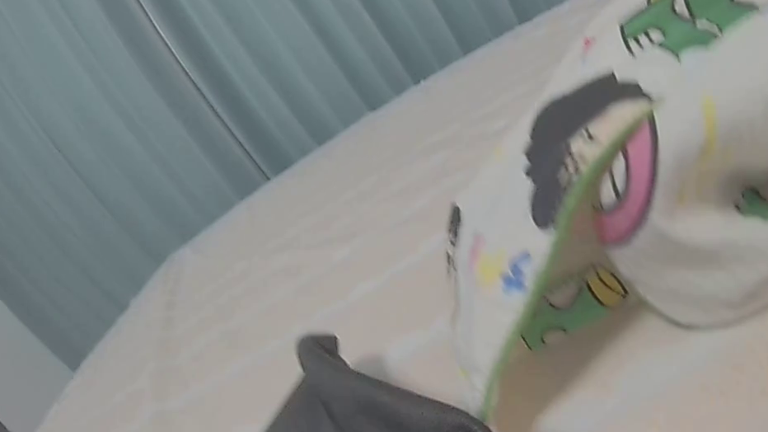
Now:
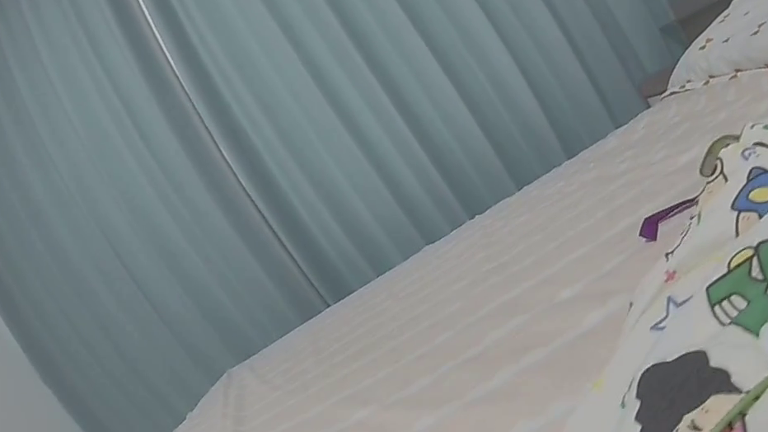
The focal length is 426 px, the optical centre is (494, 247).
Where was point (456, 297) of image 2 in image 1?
[390, 146]
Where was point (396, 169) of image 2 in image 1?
[341, 38]
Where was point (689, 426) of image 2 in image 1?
[583, 137]
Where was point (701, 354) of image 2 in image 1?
[607, 77]
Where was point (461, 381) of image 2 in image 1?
[381, 213]
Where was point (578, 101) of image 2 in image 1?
out of view
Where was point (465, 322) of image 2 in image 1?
[394, 165]
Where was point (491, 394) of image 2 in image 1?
[408, 219]
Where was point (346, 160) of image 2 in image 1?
[288, 30]
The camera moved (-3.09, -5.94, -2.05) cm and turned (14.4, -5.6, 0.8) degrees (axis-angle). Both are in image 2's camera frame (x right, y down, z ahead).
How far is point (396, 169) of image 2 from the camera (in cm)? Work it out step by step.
In image 1: (341, 38)
Lens distortion: too large to triangulate
Depth by eye ~ 141.3 cm
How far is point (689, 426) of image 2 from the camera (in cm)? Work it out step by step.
In image 1: (583, 137)
Lens distortion: too large to triangulate
Depth by eye ~ 12.6 cm
